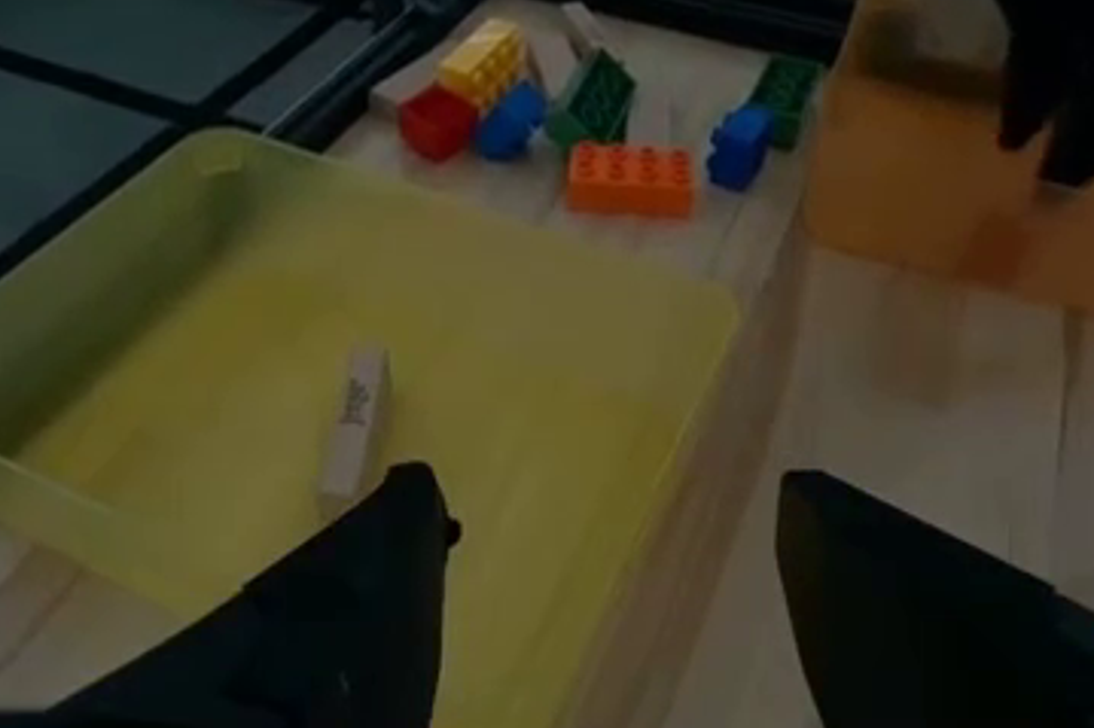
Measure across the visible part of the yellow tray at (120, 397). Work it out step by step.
Physical size ~ 25.5 cm
Edge pixels: (44, 248), (639, 545)
Apparent size = sqrt((639 - 44)**2 + (545 - 248)**2) = 665 px
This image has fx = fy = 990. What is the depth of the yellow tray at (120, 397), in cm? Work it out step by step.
Distance = focal length * physical size / apparent size = 990 * 25.5 / 665 = 38.0 cm
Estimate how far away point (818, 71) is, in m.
0.576
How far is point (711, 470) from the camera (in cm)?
39.7
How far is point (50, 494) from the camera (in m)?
0.311
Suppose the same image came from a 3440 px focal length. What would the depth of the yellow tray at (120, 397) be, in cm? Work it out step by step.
Distance = focal length * physical size / apparent size = 3440 * 25.5 / 665 = 131.9 cm
